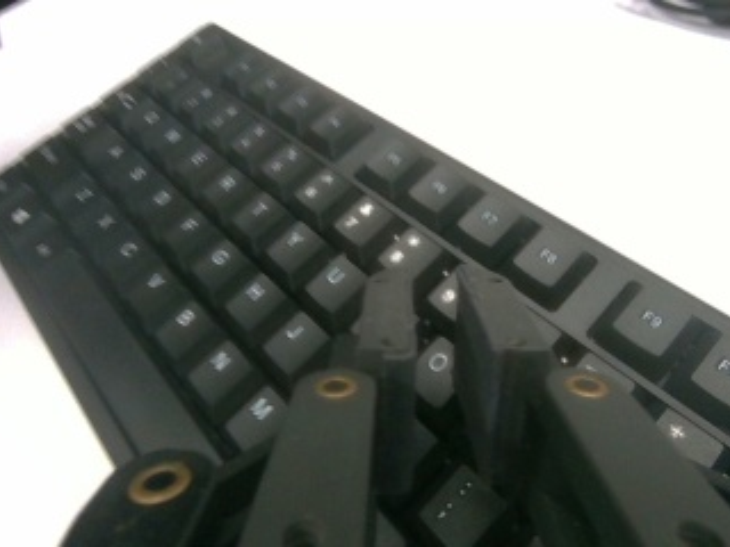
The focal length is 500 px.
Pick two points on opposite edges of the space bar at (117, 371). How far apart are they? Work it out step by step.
Real span ≈ 2.2 cm
Opposite edges: (81, 396), (144, 354)
Apparent span = sqrt((144 - 81)^2 + (396 - 354)^2) = 76 px
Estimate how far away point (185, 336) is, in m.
0.136
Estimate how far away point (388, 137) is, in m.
0.163
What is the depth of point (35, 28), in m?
0.293
